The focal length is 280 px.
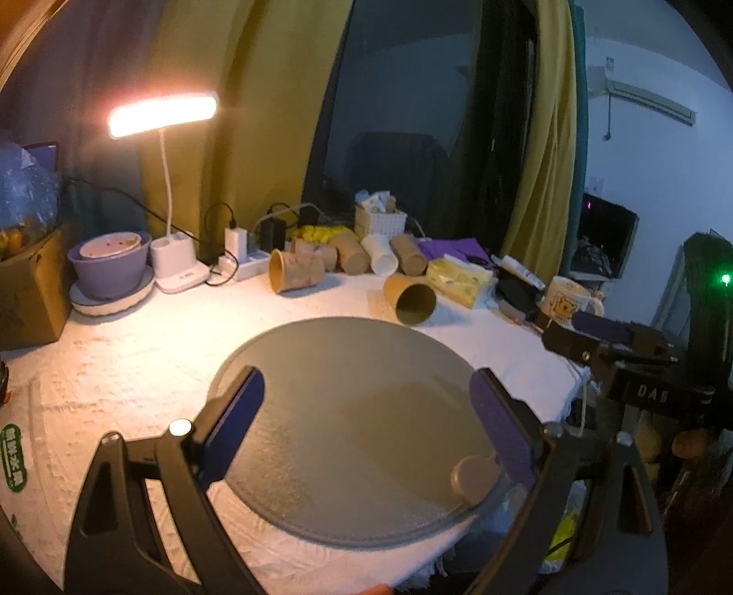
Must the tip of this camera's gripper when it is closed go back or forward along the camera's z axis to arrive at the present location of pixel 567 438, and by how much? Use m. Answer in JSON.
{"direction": "back", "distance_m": 0.069}

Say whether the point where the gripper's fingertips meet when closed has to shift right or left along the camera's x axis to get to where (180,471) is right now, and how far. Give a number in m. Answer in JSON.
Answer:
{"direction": "left", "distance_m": 0.049}

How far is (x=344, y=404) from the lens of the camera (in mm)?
269

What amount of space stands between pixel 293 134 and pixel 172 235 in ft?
1.005

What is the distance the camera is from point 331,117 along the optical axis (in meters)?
0.580

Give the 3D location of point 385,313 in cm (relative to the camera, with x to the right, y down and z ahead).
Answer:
(3.4, 2.7, 45.2)

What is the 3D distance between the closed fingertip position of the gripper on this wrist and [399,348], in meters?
0.244

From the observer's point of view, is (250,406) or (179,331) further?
(179,331)

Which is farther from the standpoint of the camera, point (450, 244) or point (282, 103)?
point (450, 244)

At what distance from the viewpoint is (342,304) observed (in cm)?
46.0

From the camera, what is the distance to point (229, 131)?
1.343ft

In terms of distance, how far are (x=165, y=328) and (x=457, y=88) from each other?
123.2 centimetres

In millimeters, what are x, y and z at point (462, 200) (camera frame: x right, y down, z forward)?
(449, -444, 1190)

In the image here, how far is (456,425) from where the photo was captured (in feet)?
0.842

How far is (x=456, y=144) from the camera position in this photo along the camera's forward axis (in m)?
1.011

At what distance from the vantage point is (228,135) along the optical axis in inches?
16.30

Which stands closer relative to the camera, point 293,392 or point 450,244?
point 293,392

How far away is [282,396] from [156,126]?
37.3 centimetres

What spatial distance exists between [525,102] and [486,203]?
53.3 cm

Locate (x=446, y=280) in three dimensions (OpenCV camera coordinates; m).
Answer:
(0.157, -0.032, 0.523)

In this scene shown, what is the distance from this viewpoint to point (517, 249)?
108.7 cm

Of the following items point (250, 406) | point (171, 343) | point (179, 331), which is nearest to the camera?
point (250, 406)

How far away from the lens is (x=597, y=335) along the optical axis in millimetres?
179

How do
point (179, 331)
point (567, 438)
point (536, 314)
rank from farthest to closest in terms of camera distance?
point (536, 314) → point (179, 331) → point (567, 438)

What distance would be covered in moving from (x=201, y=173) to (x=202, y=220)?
9.4 centimetres

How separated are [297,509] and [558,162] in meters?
1.383

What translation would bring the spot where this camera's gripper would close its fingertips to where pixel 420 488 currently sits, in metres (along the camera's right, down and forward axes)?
(0.046, 0.124, 0.059)
